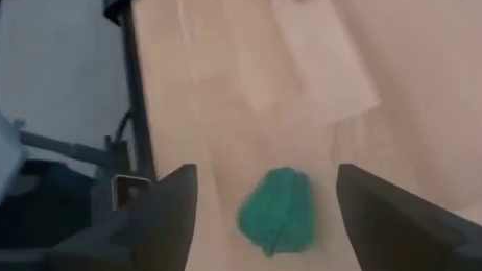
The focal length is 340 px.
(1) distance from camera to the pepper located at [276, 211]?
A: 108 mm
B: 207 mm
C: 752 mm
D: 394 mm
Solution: B
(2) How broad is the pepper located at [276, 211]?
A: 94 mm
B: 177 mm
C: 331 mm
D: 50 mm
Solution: D
